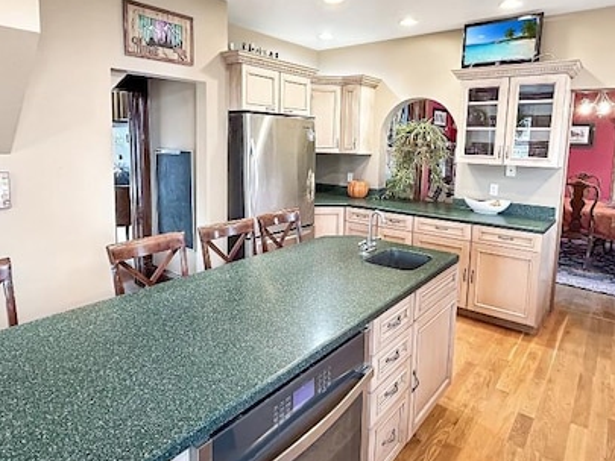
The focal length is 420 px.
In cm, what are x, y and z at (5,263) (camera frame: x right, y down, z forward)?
(-116, 12, 166)

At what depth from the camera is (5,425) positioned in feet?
3.31

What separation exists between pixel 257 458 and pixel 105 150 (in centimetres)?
230

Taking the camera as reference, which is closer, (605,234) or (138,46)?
(138,46)

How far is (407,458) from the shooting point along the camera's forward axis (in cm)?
221

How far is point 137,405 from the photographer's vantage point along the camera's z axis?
3.53 ft

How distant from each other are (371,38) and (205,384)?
13.8 feet

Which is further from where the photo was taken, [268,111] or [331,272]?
[268,111]

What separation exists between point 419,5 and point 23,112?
9.70 ft

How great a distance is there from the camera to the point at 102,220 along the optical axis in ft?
9.40

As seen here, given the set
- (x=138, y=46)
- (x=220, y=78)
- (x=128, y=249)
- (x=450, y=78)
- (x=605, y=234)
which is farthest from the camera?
(x=605, y=234)

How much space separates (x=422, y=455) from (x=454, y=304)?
31.7 inches

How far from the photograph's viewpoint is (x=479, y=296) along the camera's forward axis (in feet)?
12.1

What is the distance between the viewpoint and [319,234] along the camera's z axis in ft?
15.0

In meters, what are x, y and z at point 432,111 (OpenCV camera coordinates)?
(1.70, -1.64, 5.57)

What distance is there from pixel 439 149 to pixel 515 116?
2.78 ft

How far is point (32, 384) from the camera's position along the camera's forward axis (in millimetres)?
1173

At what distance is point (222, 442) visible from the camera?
108cm

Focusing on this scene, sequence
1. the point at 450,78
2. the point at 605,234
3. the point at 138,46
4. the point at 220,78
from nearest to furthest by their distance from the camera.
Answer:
the point at 138,46 → the point at 220,78 → the point at 450,78 → the point at 605,234

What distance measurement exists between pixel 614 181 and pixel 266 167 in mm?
6249

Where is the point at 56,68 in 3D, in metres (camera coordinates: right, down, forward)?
(-1.51, -0.98, 2.48)

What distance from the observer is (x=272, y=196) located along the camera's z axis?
12.3 feet

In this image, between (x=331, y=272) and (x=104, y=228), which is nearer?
(x=331, y=272)
